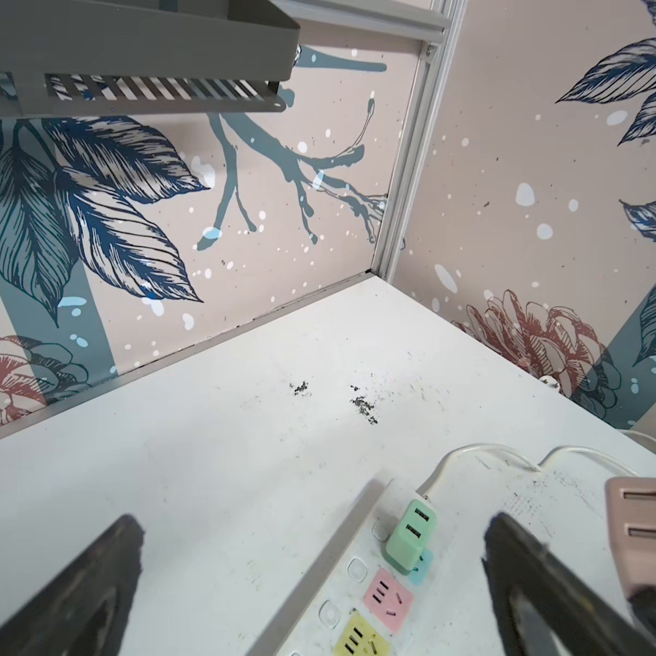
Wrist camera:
Turn this photo upside down. Is the power strip then to the left or right of the gripper?
Answer:
left
If someone wants to set a spoon beside the green plug on the side opposite the gripper, which side, right or left, in the camera's view should they use?
Answer:
right
